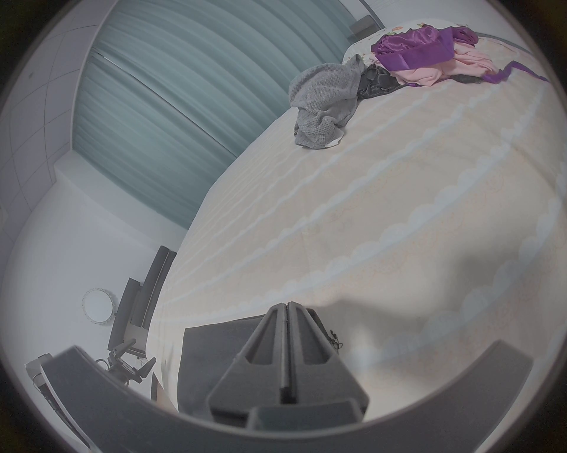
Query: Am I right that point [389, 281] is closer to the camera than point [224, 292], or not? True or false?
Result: True
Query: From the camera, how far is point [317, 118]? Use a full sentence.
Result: In camera coordinates, point [317, 118] has a depth of 22.0 cm.
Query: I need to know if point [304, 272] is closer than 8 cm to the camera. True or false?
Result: False
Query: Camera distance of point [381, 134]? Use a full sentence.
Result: The distance from the camera to point [381, 134] comes out to 17.0 cm.
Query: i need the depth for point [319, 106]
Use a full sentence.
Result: From the lens, point [319, 106] is about 22.6 cm away.
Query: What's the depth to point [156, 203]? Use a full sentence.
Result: Looking through the camera, point [156, 203] is about 188.8 cm away.
